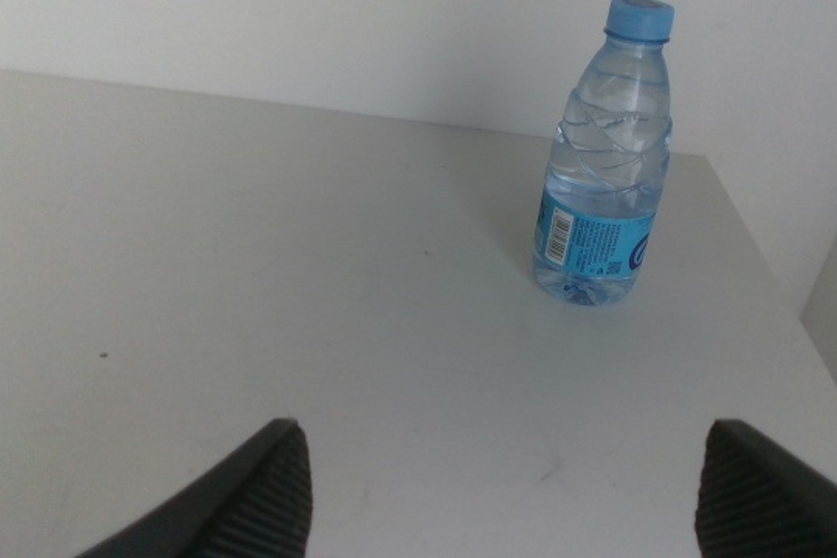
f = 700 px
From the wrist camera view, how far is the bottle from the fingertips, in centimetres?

Approximately 27.3 centimeters.

